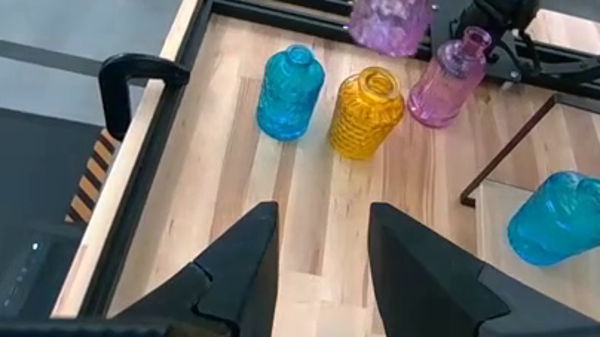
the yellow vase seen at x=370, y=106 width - 6.9 centimetres
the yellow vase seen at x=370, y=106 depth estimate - 48.8 centimetres
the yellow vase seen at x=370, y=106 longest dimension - 10.5 centimetres
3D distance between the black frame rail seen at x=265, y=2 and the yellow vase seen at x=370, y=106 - 27.7 centimetres
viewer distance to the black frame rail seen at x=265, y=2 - 68.2 centimetres
